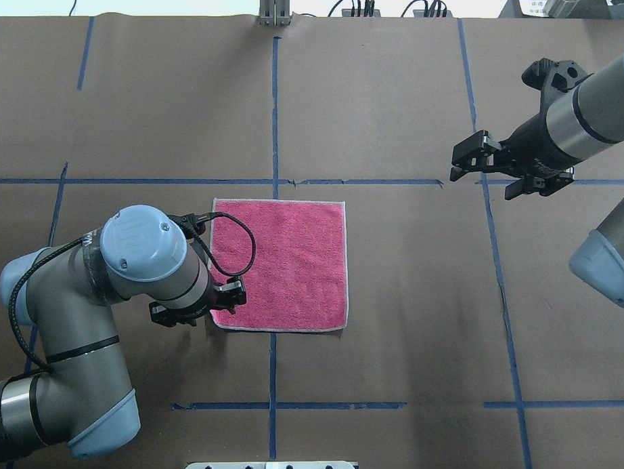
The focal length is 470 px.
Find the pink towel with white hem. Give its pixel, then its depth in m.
(296, 279), 0.829 m
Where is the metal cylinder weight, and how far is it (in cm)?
(558, 6), 107.9 cm
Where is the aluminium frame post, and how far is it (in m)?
(274, 9), 0.989 m
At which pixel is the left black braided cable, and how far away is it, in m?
(26, 356), 0.781 m
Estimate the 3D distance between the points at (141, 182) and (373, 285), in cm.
47.2
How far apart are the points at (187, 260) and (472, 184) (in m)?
0.609
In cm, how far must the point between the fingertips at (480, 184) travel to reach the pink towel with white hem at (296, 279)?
33.5
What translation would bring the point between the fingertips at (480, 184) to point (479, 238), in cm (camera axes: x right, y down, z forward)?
6.2, 8.1, 15.4
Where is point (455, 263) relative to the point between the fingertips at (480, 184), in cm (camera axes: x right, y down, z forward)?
1.5, 12.4, 14.2
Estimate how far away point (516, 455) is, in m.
0.733
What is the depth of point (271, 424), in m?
0.746
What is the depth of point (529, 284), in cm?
82.8
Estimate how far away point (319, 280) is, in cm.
82.8
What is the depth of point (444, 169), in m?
0.910
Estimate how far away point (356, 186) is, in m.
0.894
